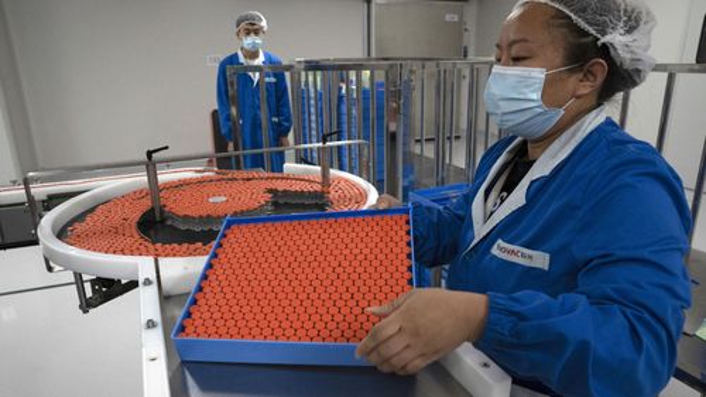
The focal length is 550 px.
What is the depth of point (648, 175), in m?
0.821
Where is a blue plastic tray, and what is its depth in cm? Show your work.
Pixel: (273, 346)
Opposite edges: (185, 360), (411, 222)
Span in the image = √((411 − 185)² + (360 − 222)²) = 265 px
True span ≈ 38.1 cm
Depth = focal length × true span / span in the image = 550 × 38.1 / 265 = 79.1 cm
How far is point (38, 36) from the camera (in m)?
4.223
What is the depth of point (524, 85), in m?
1.019
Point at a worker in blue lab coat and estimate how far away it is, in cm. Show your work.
Pixel: (252, 95)
Opposite edges: (244, 13), (264, 167)
Span in the image = √((264 − 244)² + (167 − 13)²) = 155 px
True span ≈ 94.9 cm
Depth = focal length × true span / span in the image = 550 × 94.9 / 155 = 336.7 cm
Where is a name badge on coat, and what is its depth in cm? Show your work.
Pixel: (521, 255)
Opposite edges: (493, 247), (548, 263)
Span in the image = √((548 − 493)² + (263 − 247)²) = 57 px
True span ≈ 9.8 cm
Depth = focal length × true span / span in the image = 550 × 9.8 / 57 = 94.6 cm
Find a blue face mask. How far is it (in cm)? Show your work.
Pixel: (521, 101)
Opposite edges: (492, 71), (549, 127)
Span in the image = √((549 − 492)² + (127 − 71)²) = 80 px
True span ≈ 15.4 cm
Depth = focal length × true span / span in the image = 550 × 15.4 / 80 = 105.9 cm
